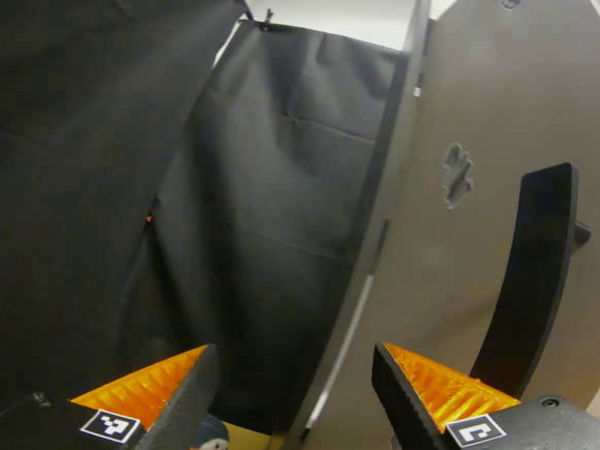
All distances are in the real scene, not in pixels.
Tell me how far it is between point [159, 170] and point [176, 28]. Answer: roughly 0.460 m
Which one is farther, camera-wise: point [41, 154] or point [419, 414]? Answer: point [41, 154]
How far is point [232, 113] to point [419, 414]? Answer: roughly 0.979 m
